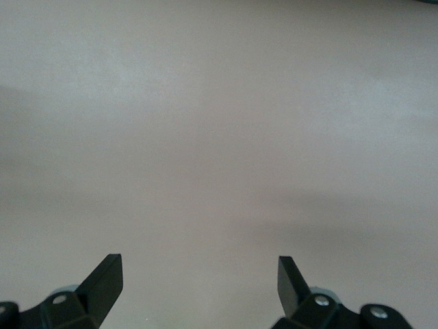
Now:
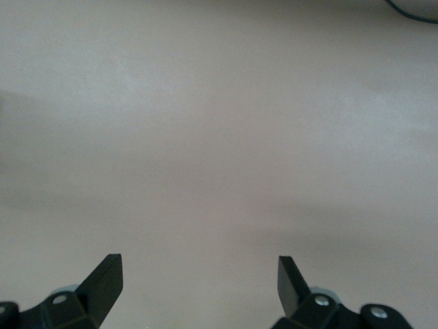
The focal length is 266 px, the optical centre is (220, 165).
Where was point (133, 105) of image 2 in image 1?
[126, 96]
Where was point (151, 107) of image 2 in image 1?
[144, 98]
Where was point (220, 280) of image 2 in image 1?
[218, 273]
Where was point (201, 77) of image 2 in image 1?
[195, 66]
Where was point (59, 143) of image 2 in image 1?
[52, 137]
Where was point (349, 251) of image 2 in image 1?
[349, 241]
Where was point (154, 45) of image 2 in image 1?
[146, 33]
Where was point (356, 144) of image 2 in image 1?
[355, 132]
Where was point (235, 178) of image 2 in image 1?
[232, 169]
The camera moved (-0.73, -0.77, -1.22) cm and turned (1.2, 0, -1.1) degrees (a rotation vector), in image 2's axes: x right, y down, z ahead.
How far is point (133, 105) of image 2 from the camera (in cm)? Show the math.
In image 1: (126, 96)
Lens distortion: small
Corrected for the turn = (126, 96) rotated by (-1.2, 0, 1.1) degrees = (128, 100)
Disparity in x = 128 - 133 = -5 px, too small to triangulate
Depth ≈ 56.7 cm
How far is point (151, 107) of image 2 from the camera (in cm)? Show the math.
In image 1: (144, 98)
Lens distortion: small
Corrected for the turn = (144, 98) rotated by (-1.2, 0, 1.1) degrees = (146, 102)
Disparity in x = 146 - 151 = -5 px, too small to triangulate
Depth ≈ 56.7 cm
